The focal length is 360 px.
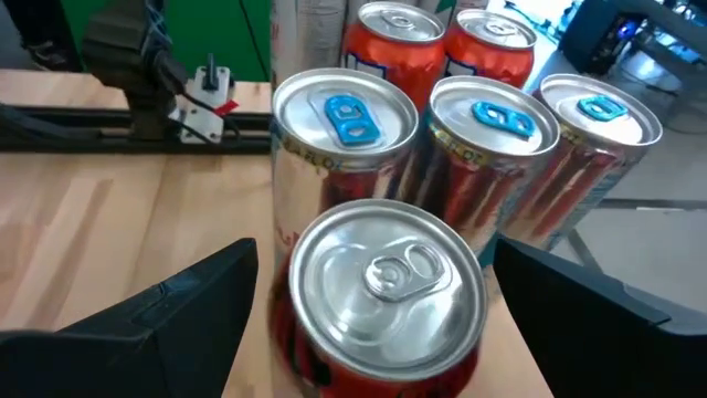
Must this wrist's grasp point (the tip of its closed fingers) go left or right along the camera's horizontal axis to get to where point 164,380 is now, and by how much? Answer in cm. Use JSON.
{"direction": "left", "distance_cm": 4.3}

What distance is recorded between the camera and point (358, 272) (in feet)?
0.32

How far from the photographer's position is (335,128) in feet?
0.39

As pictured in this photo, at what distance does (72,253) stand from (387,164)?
396mm

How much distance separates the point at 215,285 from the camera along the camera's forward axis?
78 mm

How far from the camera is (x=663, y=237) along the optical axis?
176.7 cm

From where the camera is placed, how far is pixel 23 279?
34.4 cm

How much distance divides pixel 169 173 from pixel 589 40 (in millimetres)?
3326

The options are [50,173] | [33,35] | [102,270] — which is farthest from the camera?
[33,35]

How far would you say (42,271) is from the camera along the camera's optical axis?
35.1cm

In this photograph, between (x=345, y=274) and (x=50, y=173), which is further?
(x=50, y=173)

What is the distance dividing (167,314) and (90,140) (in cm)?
50.0

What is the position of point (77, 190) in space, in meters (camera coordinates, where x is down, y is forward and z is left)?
(-0.004, 0.421, 0.324)

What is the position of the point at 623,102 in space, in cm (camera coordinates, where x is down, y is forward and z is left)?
(-4.1, 16.1, -12.3)

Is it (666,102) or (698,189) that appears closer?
(698,189)

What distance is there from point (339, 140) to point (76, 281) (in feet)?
1.21

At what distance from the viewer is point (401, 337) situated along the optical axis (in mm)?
86

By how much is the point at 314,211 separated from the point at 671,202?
8.376ft

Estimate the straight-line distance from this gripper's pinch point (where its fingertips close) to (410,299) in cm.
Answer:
1.9

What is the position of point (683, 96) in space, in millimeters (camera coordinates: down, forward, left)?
(-701, 2566, -2403)

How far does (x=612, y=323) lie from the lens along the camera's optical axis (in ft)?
0.21

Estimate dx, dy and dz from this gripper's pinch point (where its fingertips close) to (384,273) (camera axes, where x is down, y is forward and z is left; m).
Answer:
(0.003, -0.013, 0.001)

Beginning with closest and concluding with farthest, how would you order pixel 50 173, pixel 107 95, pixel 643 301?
pixel 643 301 < pixel 50 173 < pixel 107 95

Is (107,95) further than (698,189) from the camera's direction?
No

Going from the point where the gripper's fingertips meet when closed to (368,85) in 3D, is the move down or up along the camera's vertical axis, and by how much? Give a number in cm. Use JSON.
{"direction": "up", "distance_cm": 6.1}

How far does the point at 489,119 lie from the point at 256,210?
0.35m

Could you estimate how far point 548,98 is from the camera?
0.496ft
